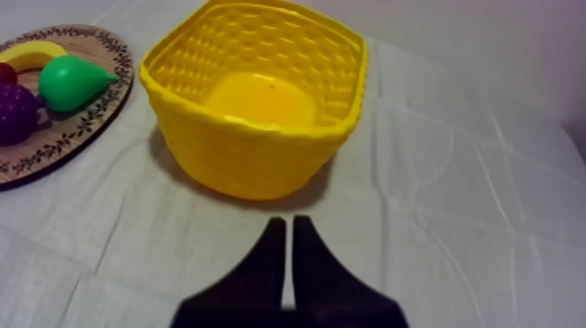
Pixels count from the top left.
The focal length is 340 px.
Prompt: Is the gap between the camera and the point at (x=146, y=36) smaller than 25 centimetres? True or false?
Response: false

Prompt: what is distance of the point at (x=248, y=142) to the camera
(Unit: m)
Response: 0.229 metres

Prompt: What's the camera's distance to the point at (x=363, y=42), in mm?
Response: 343 millimetres

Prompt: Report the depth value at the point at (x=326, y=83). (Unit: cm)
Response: 39.5 centimetres

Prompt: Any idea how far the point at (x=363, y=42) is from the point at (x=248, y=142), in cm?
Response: 19.2 centimetres

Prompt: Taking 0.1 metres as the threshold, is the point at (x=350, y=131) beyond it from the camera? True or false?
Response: true

